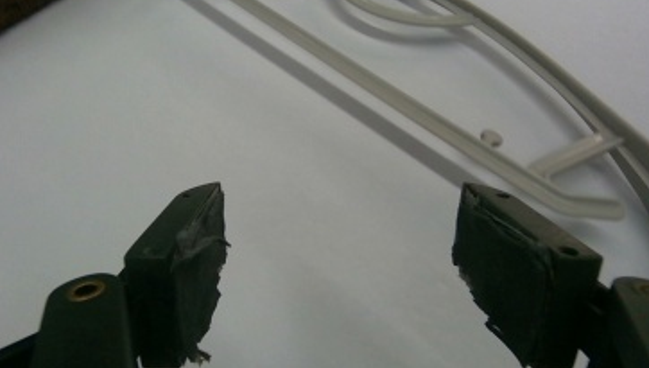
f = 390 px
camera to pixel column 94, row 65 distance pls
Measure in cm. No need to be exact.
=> Close to 26 centimetres.
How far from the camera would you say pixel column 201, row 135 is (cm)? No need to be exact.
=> Approximately 22 centimetres.
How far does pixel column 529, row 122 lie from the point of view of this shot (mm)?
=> 213 millimetres from the camera.
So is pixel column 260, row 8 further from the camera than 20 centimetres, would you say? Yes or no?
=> Yes
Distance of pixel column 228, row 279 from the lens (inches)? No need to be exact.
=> Roughly 7 inches.
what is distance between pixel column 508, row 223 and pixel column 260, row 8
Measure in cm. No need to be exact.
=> Estimated: 25 centimetres.
